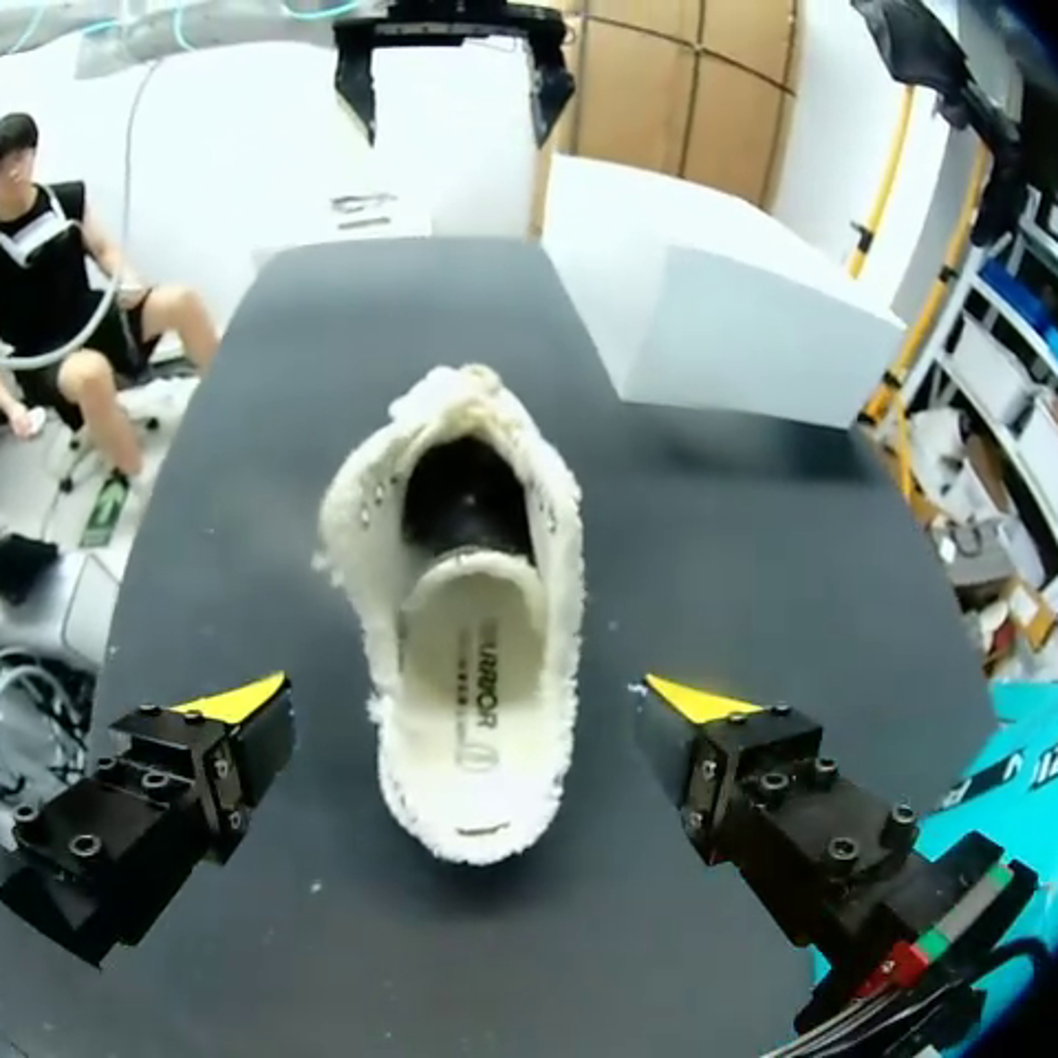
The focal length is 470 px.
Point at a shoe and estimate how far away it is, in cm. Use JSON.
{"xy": [452, 512], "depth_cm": 19.3}
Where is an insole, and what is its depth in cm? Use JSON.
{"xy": [472, 726], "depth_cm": 18.1}
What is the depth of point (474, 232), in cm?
128.1
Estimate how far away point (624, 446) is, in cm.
32.6
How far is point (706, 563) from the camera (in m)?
0.27
